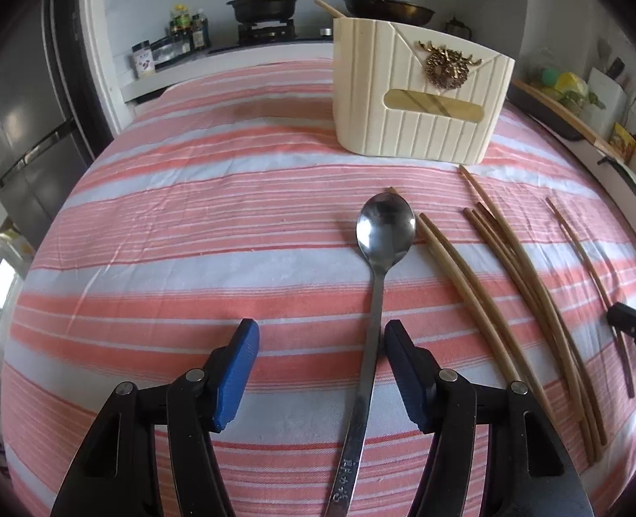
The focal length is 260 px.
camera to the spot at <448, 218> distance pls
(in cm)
16.6 cm
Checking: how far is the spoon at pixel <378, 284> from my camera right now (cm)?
13.5 cm
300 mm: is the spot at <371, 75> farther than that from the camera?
no
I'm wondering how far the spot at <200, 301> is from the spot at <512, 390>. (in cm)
15.0 cm
